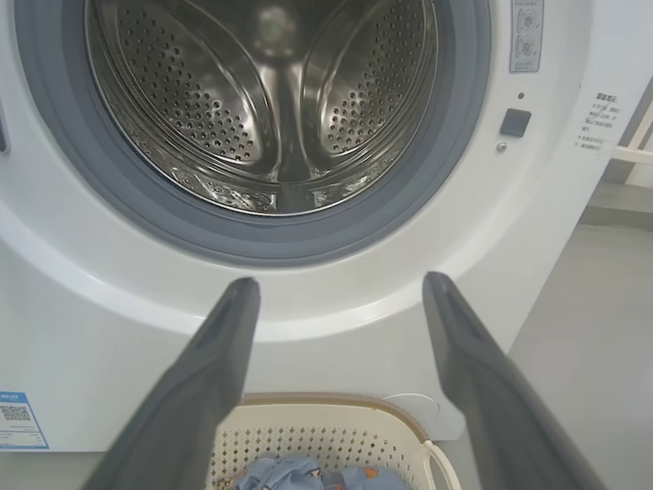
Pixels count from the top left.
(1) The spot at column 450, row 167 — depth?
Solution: 36.0 cm.
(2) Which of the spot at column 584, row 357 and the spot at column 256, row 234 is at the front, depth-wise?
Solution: The spot at column 256, row 234.
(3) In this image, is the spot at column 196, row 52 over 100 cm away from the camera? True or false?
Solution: False.
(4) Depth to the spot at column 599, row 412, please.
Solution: 69.0 cm.
